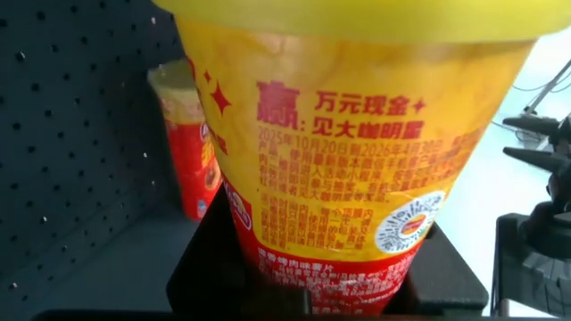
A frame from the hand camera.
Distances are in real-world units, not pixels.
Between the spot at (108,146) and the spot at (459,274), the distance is 0.33 m.
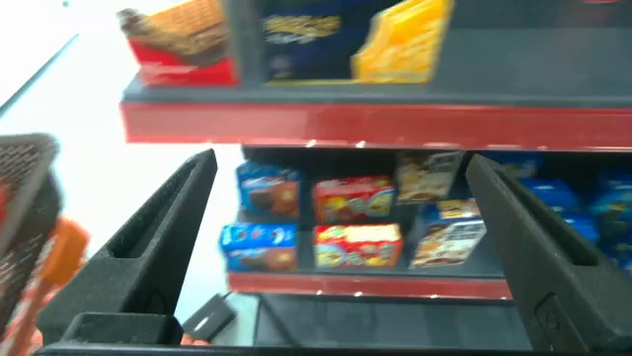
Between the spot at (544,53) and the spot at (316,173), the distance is 0.36 m.
